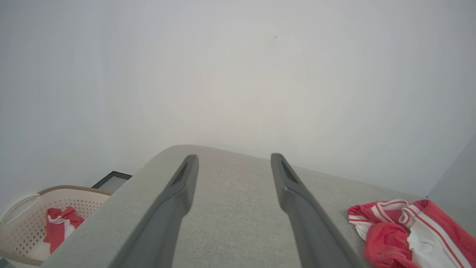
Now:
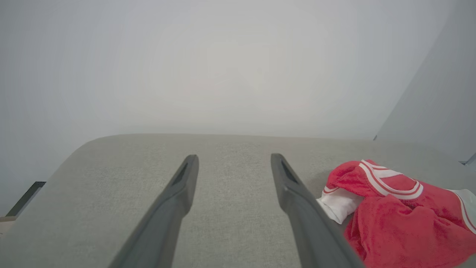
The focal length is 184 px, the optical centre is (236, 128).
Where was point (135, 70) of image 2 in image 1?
[216, 98]
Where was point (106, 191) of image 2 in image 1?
hidden
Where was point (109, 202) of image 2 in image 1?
hidden
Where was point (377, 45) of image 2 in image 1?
[432, 103]
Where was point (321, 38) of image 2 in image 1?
[376, 91]
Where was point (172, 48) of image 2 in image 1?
[248, 86]
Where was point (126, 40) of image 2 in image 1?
[217, 76]
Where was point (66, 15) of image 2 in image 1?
[182, 54]
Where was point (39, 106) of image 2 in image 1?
[141, 113]
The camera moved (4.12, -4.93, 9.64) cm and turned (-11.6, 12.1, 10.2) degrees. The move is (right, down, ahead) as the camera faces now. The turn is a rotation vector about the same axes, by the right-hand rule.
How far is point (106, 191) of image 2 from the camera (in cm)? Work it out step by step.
Match in image 1: hidden, so can't triangulate
Depth ≈ 29.8 cm
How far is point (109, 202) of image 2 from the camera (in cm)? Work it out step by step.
Match in image 1: hidden, so can't triangulate
Depth ≈ 28.1 cm
